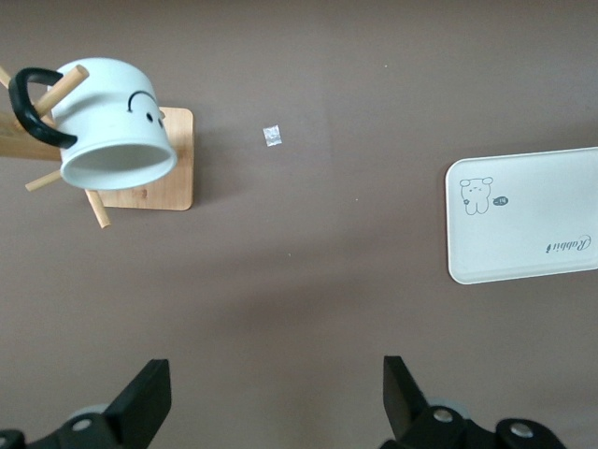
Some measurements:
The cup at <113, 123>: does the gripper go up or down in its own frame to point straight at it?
For pointing at the cup at <113, 123>, the required vertical shift in the tool frame is up.
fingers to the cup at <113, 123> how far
Straight-line range from the fingertips to the cup at <113, 123>: 8.9 inches.
